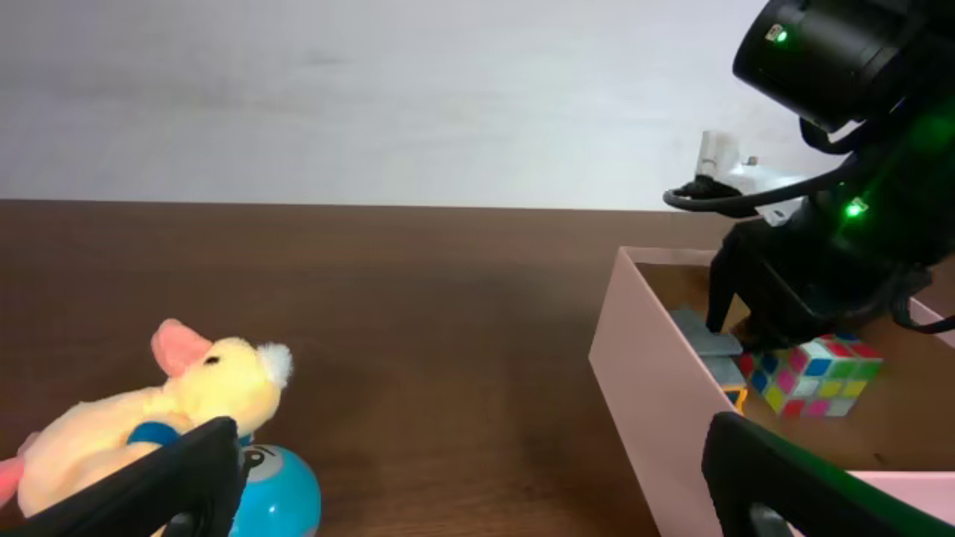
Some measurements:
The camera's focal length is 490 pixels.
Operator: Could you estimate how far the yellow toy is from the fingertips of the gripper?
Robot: around 188 millimeters
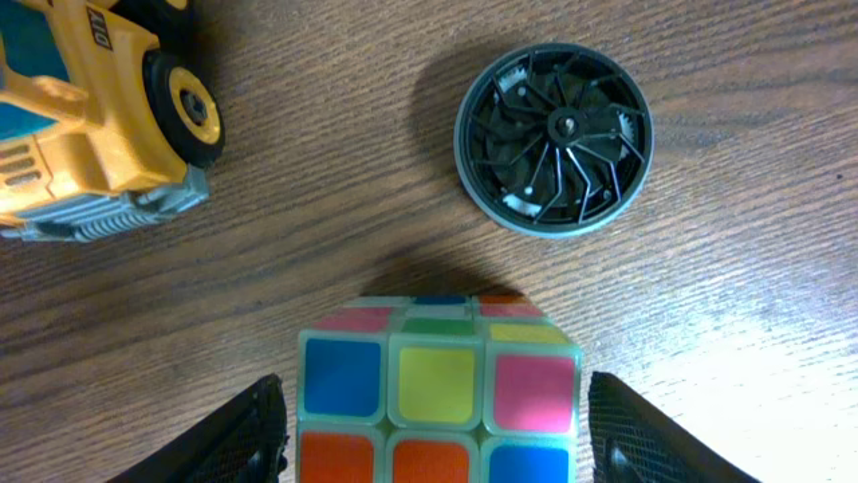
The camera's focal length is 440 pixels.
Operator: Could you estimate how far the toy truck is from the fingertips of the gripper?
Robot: around 98 millimeters
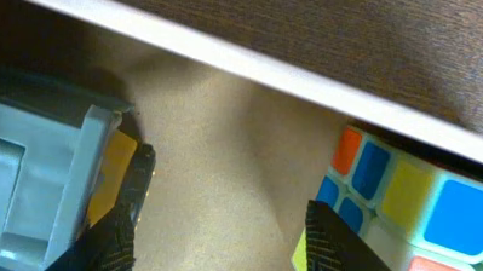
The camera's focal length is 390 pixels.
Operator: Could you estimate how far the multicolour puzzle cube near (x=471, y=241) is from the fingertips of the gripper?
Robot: around 60 millimeters
